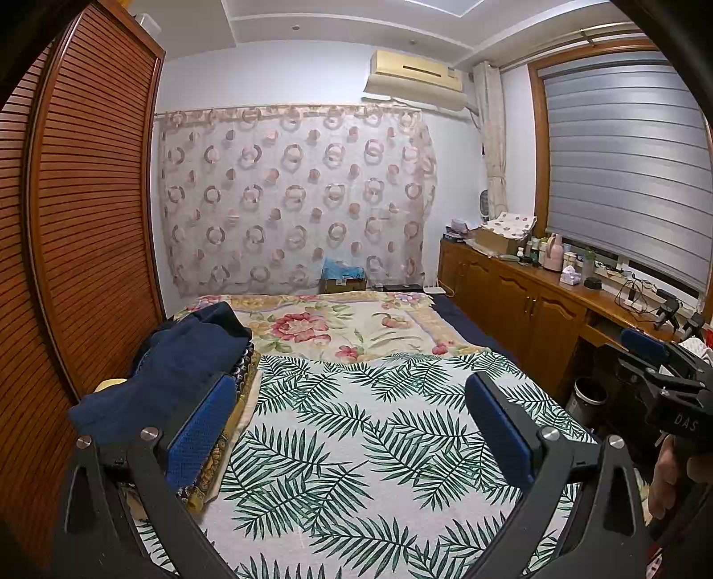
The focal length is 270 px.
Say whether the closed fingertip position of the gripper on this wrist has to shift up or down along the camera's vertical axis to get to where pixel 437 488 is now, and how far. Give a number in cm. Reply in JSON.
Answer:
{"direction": "down", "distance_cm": 18.4}

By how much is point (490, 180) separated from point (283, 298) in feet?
6.168

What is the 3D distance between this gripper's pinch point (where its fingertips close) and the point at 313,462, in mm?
240

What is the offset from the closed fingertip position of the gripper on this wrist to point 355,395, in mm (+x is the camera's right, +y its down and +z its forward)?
(12, 115, 292)

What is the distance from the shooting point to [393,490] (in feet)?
0.850

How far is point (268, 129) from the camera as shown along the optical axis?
1708mm

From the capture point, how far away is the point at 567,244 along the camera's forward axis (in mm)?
1434

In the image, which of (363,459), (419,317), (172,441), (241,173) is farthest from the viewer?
(241,173)

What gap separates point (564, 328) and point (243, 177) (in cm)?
230.2

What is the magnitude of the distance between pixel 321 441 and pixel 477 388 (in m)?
0.289

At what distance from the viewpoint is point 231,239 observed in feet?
6.437

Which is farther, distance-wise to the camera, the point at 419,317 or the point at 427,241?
the point at 427,241

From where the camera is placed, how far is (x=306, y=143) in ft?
5.934

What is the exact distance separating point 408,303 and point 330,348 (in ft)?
2.147

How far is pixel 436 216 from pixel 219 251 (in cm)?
182.4

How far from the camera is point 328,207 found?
2.034 meters

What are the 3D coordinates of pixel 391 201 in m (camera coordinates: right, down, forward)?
(0.340, -0.794, 2.099)

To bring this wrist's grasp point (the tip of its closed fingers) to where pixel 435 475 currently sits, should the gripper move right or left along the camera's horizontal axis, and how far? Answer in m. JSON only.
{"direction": "right", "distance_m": 0.106}

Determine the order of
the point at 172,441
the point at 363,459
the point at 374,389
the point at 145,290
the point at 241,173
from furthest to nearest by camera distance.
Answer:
the point at 241,173, the point at 145,290, the point at 374,389, the point at 363,459, the point at 172,441

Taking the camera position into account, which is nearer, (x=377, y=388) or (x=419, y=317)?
(x=377, y=388)

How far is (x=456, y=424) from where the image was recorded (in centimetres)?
35.6

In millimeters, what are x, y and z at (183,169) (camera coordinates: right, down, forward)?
(-1272, -1017, 1671)

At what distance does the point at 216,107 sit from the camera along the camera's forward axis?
1.541 m

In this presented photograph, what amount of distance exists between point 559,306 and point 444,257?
4.051 ft

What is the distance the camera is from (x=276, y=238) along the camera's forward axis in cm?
204.0

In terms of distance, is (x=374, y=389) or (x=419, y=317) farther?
(x=419, y=317)

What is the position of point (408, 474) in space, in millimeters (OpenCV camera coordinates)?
(73, 209, 281)
